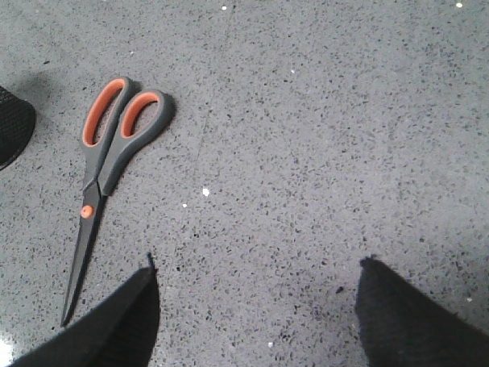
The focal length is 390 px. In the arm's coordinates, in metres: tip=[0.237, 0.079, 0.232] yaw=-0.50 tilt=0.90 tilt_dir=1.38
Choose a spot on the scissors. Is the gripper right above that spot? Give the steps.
Scissors: pixel (105, 169)
Where the gripper would land: (341, 335)
Gap right in the image ≈ -0.163 m
Gap up in the image ≈ 0.129 m
Image right, in the arm's axes = (cos(yaw), sin(yaw)) = (cos(-0.50), sin(-0.50)) = (0.878, -0.479)
Image up, in the arm's axes = (-sin(yaw), cos(yaw)) = (0.479, 0.878)
Move = gap right × image right + gap up × image up = -0.163 × (0.878, -0.479) + 0.129 × (0.479, 0.878) = (-0.081, 0.191) m
New position = tip + move = (0.237, 0.079) + (-0.081, 0.191) = (0.156, 0.270) m
Distance to move = √((-0.081)² + 0.191²) = 0.207 m
Lined up (within 0.02 m)? 0.207 ≥ 0.02, so no
